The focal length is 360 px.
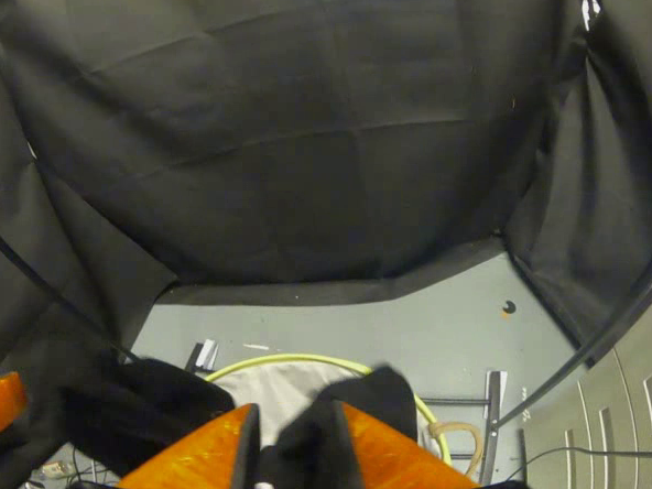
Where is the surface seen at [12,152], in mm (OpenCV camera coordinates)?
(-799, -290, 609)

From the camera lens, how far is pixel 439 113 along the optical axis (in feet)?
2.334

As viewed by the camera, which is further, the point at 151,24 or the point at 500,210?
the point at 500,210

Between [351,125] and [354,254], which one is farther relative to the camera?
[354,254]

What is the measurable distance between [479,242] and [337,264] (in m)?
0.525

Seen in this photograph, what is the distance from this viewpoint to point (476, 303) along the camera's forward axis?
102.6 centimetres

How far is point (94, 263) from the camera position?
88.5 centimetres

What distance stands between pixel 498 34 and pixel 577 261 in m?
0.728

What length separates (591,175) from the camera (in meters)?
0.708

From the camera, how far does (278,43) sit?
599 millimetres

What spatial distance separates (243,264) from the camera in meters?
1.041

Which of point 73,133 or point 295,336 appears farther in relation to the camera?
point 295,336

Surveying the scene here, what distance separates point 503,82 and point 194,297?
120.0cm

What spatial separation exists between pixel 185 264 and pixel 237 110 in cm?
58.9

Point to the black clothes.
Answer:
(365, 400)

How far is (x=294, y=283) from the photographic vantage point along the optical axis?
3.837 ft

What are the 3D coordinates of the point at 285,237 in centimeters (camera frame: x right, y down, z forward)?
(-11.0, -2.3, 96.6)

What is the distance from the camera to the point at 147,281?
3.483ft
